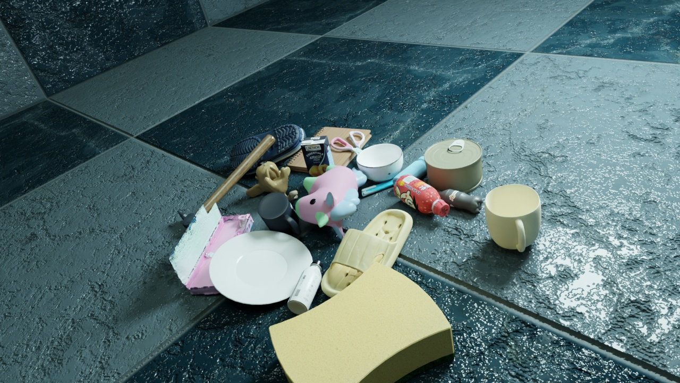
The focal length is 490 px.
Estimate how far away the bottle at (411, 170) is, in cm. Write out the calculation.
Edge pixels: (393, 183), (424, 159)
Physical size ≈ 9.2 cm
Size in the image = √((424 − 393)² + (183 − 159)²) = 39 px
Depth = focal length × physical size ÷ size in the image = 490 × 9.2 ÷ 39 = 115.6 cm
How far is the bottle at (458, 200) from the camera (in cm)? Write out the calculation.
Edge pixels: (438, 192), (481, 205)
Physical size ≈ 9.5 cm
Size in the image = √((481 − 438)² + (205 − 192)²) = 45 px
Depth = focal length × physical size ÷ size in the image = 490 × 9.5 ÷ 45 = 103.4 cm
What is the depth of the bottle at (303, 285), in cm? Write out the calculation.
Edge pixels: (320, 260), (293, 313)
Physical size ≈ 11.1 cm
Size in the image = √((320 − 293)² + (313 − 260)²) = 59 px
Depth = focal length × physical size ÷ size in the image = 490 × 11.1 ÷ 59 = 92.2 cm
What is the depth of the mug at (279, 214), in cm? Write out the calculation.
Edge pixels: (276, 192), (296, 236)
Physical size ≈ 10.7 cm
Size in the image = √((296 − 276)² + (236 − 192)²) = 48 px
Depth = focal length × physical size ÷ size in the image = 490 × 10.7 ÷ 48 = 109.2 cm
